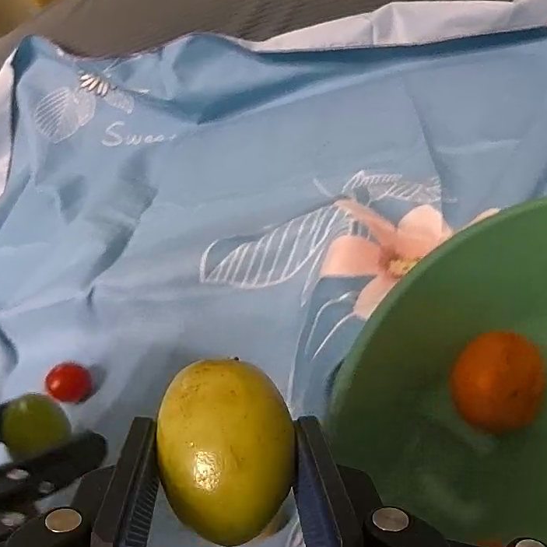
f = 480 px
Which is at less depth: the green fruit at pixel 35,424 or the yellow-green fruit at pixel 226,427?
=> The yellow-green fruit
What's the minimum gripper opening that fits around the yellow-green fruit at pixel 226,427? In cm, please.
=> 3 cm
